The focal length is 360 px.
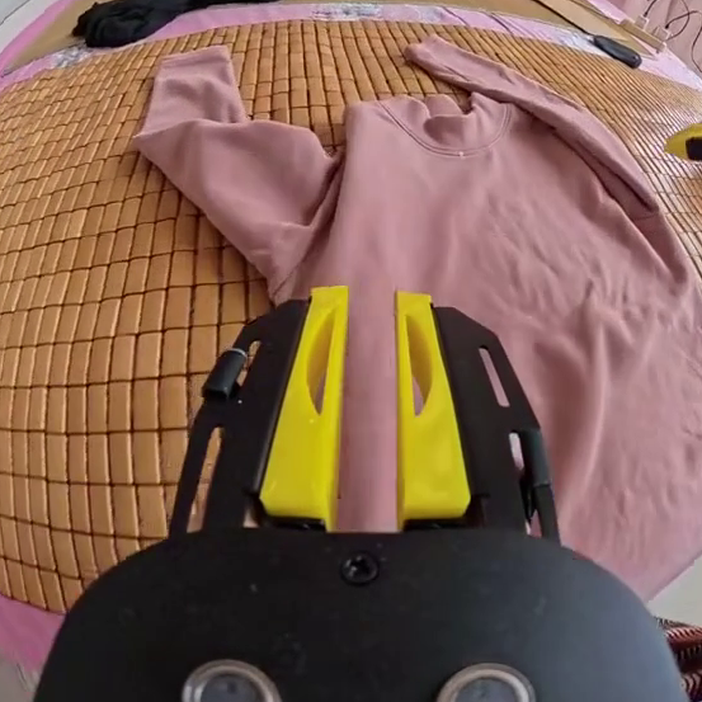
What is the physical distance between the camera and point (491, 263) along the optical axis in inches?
12.95

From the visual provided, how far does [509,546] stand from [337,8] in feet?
3.008

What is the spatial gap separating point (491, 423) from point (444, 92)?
0.554 metres

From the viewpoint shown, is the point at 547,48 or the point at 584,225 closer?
the point at 584,225

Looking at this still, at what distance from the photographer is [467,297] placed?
0.316 metres

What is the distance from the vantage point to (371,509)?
0.253 metres

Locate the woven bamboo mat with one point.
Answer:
(51, 276)

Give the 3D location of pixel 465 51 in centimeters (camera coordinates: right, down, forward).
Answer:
(20.4, -53.2, 47.1)

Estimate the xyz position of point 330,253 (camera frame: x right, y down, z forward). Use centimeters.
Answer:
(-1.8, -8.4, 30.2)

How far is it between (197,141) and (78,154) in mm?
248

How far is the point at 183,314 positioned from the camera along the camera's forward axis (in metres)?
0.305

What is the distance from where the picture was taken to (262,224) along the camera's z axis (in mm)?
308

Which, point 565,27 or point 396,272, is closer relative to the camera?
point 396,272

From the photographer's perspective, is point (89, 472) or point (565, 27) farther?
point (565, 27)

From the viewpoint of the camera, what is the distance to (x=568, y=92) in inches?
19.05

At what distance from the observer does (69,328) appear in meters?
0.296

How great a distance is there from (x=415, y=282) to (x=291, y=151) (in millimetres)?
183

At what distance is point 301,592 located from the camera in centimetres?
5.0
